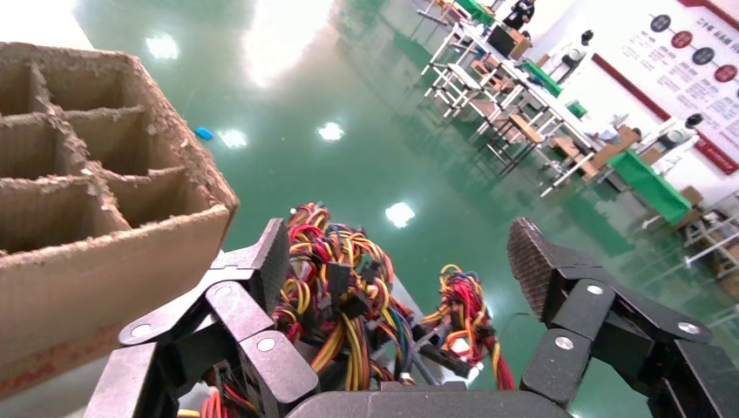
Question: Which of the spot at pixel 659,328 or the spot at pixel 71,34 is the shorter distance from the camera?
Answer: The spot at pixel 659,328

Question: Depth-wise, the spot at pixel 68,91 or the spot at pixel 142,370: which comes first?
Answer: The spot at pixel 142,370

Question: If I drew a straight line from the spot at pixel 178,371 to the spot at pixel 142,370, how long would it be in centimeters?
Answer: About 1.9 cm

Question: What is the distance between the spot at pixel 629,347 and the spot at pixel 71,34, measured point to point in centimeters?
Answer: About 94.3 cm

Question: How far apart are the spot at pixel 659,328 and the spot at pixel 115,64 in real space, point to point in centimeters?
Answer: About 52.7 cm

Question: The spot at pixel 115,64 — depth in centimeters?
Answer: About 42.4 cm

